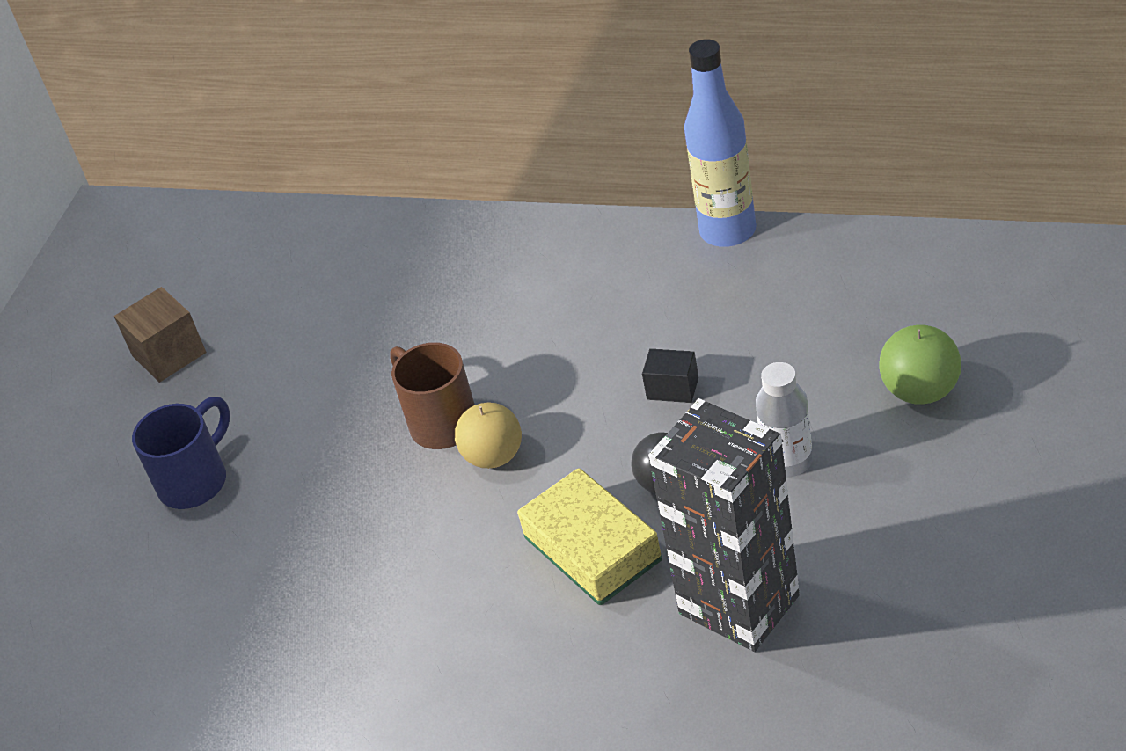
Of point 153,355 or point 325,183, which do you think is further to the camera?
point 325,183

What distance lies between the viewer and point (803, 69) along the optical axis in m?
3.57

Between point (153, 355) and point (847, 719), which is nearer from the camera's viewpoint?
point (847, 719)

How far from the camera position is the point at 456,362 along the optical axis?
177.9 centimetres

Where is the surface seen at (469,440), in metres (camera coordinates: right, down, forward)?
(-0.087, 0.060, 1.724)

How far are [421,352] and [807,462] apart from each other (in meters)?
0.39

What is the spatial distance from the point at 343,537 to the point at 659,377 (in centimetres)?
33.5

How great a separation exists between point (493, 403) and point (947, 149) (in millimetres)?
1815

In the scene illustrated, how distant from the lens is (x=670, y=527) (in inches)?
59.48

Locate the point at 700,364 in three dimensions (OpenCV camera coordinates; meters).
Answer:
(0.135, -0.011, 1.812)

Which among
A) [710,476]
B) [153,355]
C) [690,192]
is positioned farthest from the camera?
[690,192]

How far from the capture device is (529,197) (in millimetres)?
3434

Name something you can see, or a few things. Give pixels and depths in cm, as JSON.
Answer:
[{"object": "block", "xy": [160, 334], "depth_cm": 189.0}]

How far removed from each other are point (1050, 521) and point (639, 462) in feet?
1.20

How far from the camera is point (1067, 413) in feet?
5.55

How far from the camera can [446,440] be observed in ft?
5.84

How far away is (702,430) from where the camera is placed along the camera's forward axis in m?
1.47

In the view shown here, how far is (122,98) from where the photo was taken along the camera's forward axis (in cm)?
388.1
